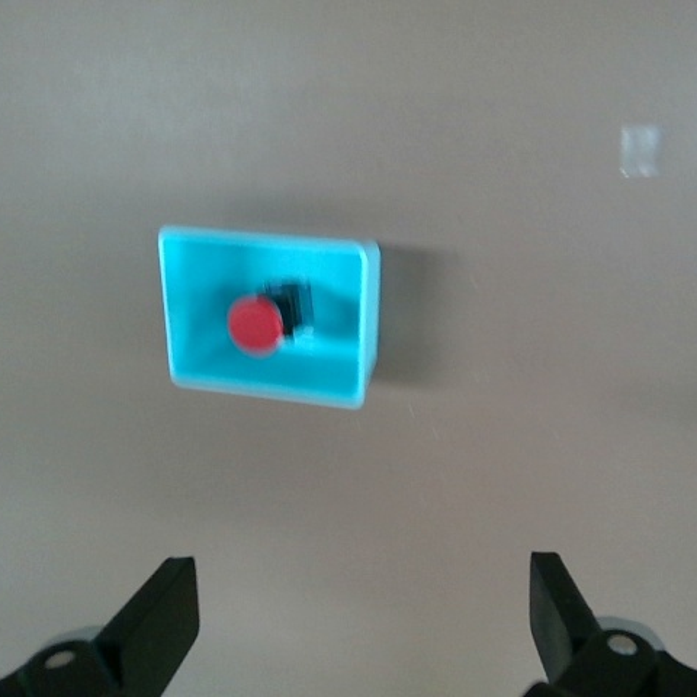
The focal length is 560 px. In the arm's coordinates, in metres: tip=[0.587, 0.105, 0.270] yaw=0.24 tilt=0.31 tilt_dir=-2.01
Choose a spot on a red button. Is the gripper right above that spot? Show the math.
Red button: at (254, 320)
Spot straight below the gripper: (460, 318)
Offset right in the picture ≈ -0.127 m
Offset up in the picture ≈ 0.017 m
Picture right, in the arm's axes = (cos(yaw), sin(yaw)) = (cos(0.24), sin(0.24)) = (0.971, 0.238)
Picture up, in the arm's axes = (-sin(yaw), cos(yaw)) = (-0.238, 0.971)
Move = offset right * picture right + offset up * picture up = -0.127 * (0.971, 0.238) + 0.017 * (-0.238, 0.971) = (-0.127, -0.014) m
Target = tip + move = (0.587, 0.105) + (-0.127, -0.014) = (0.460, 0.091) m
Distance to move = sqrt((-0.127)^2 + (-0.014)^2) = 0.128 m
Lined up (within 0.02 m)? 0.128 >= 0.02, so no
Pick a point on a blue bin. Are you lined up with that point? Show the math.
Blue bin: at (212, 267)
Spot straight below the gripper: (460, 318)
Offset right in the picture ≈ -0.182 m
Offset up in the picture ≈ 0.042 m
Picture right, in the arm's axes = (cos(yaw), sin(yaw)) = (cos(0.24), sin(0.24)) = (0.971, 0.238)
Picture up, in the arm's axes = (-sin(yaw), cos(yaw)) = (-0.238, 0.971)
Move = offset right * picture right + offset up * picture up = -0.182 * (0.971, 0.238) + 0.042 * (-0.238, 0.971) = (-0.187, -0.003) m
Target = tip + move = (0.587, 0.105) + (-0.187, -0.003) = (0.400, 0.102) m
Distance to move = sqrt((-0.187)^2 + (-0.003)^2) = 0.187 m
Lined up (within 0.02 m)? 0.187 >= 0.02, so no
